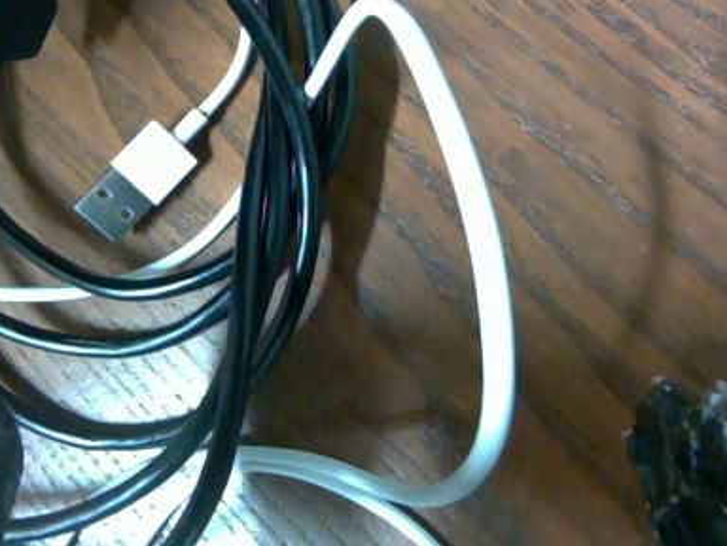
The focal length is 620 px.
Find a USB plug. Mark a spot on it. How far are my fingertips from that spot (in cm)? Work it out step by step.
Where the fingertips would meet: at (311, 458), depth ~ 9.5 cm
USB plug: at (156, 162), depth ~ 13.9 cm
Forward = object depth - fingertip depth = 13.9 - 9.5 = 4.4 cm
Right of the fingertips ~ -3.5 cm
Down from the fingertips ~ -5.1 cm
Straight-line distance = sqrt(forward**2 + right**2 + down**2) = sqrt(4.4**2 + (-3.5)**2 + (-5.1)**2) = 7.6 cm
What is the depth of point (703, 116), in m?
0.116
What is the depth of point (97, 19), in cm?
15.2
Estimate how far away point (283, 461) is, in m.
0.122
